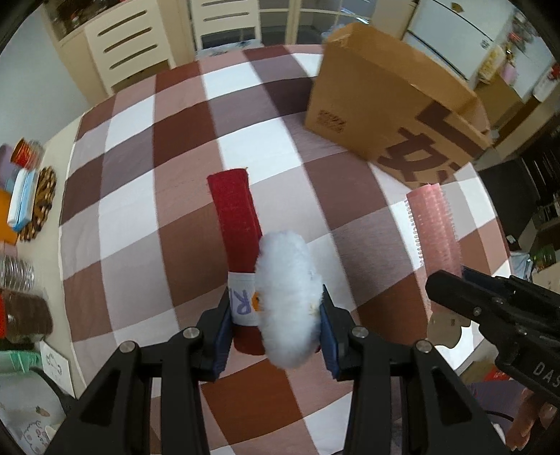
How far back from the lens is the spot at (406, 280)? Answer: 26.4 centimeters
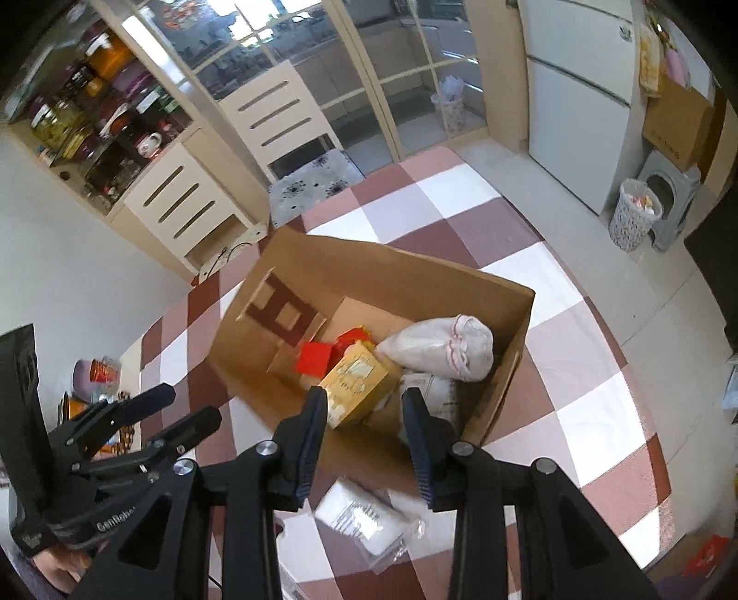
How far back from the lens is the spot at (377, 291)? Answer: 29.7 centimeters
